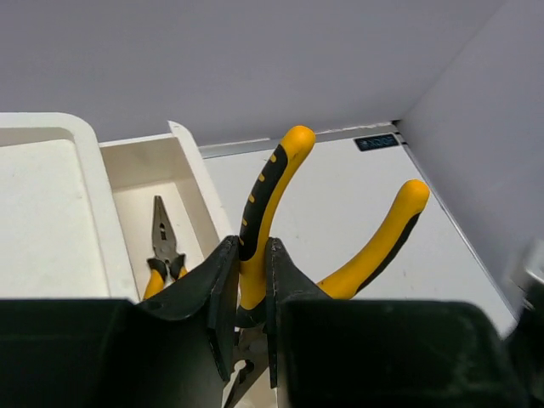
[request] What is the true 3D distance from the point at (416, 161) to the held pliers @ (270, 174)? Give it in centimetres. Digits only.
[reply] 68.5
[request] distance from the point at (59, 31) to the point at (453, 328)? Give it in centimetres. Digits only.
[reply] 43.5
[request] Please estimate how far the point at (138, 198) lies from the point at (329, 100). Give it in centimetres. Digits only.
[reply] 41.8
[request] please estimate depth for the held pliers @ (270, 174)
Give it in centimetres. Digits only.
[reply] 12.5
